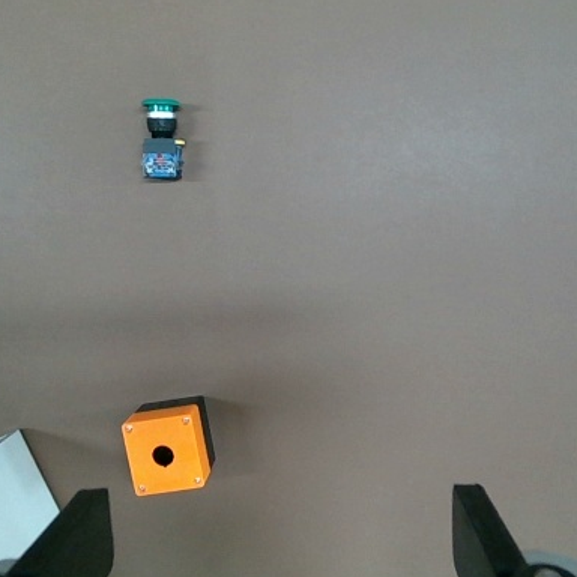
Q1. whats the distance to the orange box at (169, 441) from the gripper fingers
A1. 44.8 centimeters

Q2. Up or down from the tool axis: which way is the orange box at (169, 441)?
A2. down

